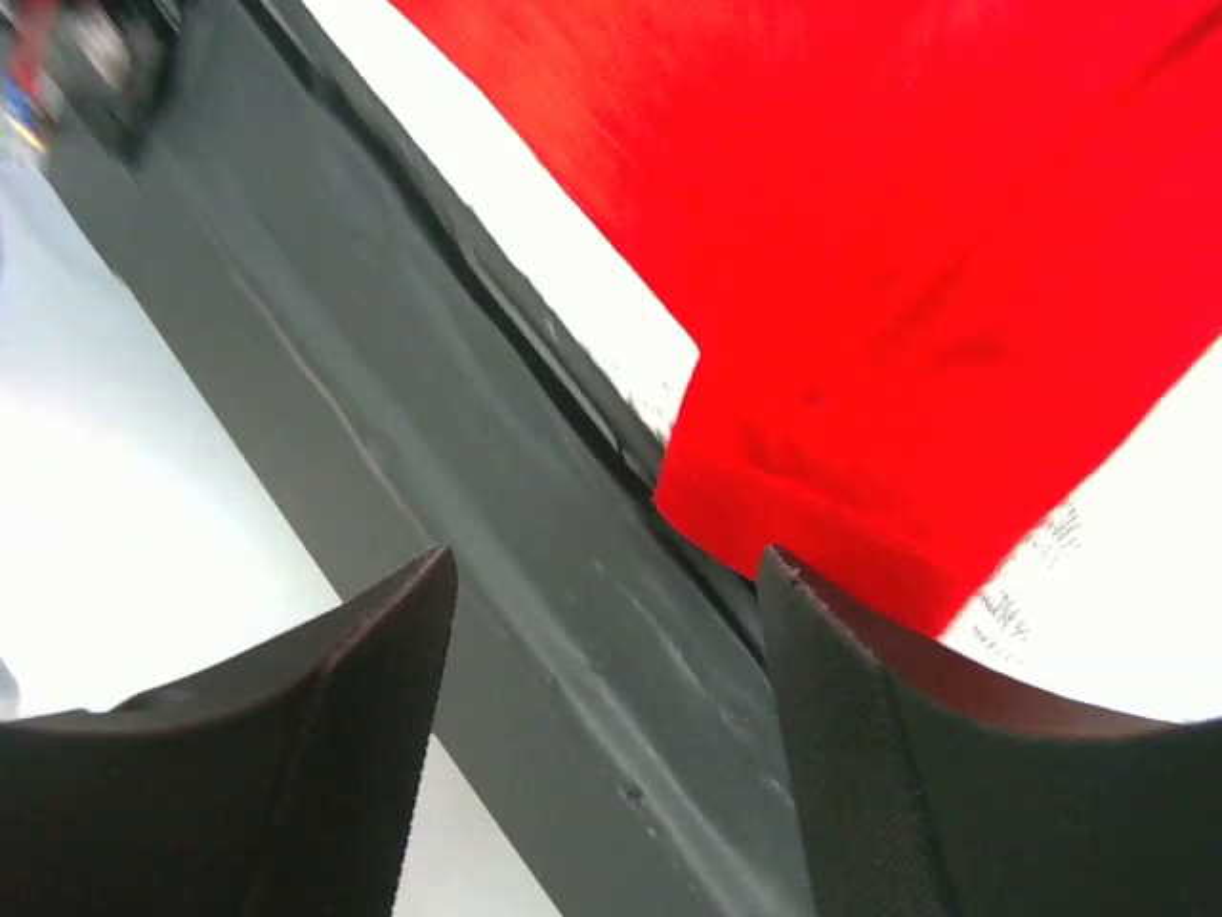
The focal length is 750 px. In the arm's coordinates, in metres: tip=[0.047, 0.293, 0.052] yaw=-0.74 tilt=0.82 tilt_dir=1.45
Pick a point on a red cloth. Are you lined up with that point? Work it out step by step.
Red cloth: pixel (927, 220)
Spot straight below the gripper: (673, 525)
Error right in the image ~ 0.048 m
Error up in the image ~ 0.066 m
Image right, in the arm's axes = (cos(yaw), sin(yaw)) = (cos(-0.74), sin(-0.74)) = (0.738, -0.674)
Image up, in the arm's axes = (-sin(yaw), cos(yaw)) = (0.674, 0.738)
Move = error right * image right + error up * image up = 0.048 * (0.738, -0.674) + 0.066 * (0.674, 0.738) = (0.080, 0.016) m
Goal = tip + move = (0.047, 0.293) + (0.080, 0.016) = (0.127, 0.309) m
Length of the move = sqrt(0.080**2 + 0.016**2) = 0.082 m
Lined up (within 0.02 m)? 0.082 >= 0.02, so no
